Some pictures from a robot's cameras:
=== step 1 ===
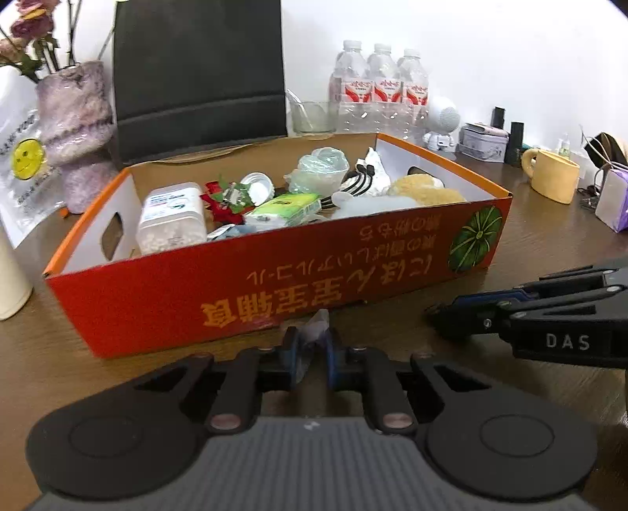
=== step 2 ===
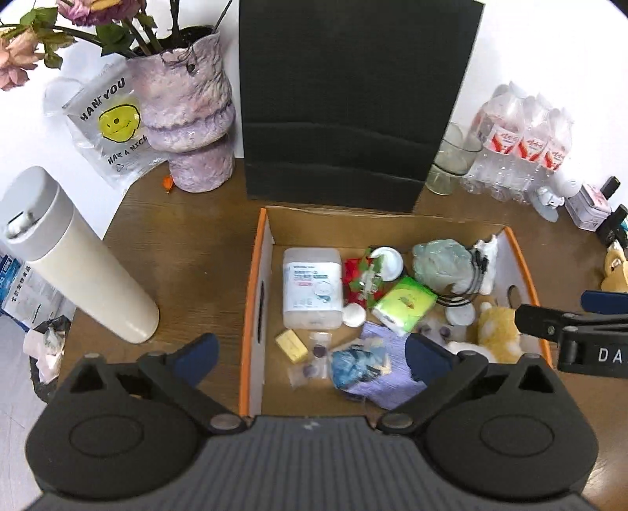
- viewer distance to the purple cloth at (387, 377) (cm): 29
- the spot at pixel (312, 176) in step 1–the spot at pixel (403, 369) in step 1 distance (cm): 25
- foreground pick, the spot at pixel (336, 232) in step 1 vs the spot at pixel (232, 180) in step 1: spot at pixel (336, 232) in step 1
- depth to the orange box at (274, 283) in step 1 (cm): 16
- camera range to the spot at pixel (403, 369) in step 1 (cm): 9
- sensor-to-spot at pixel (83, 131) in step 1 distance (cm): 30
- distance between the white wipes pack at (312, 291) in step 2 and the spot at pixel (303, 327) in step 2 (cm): 4
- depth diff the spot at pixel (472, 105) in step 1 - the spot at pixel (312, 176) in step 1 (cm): 25
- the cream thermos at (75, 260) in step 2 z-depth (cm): 17
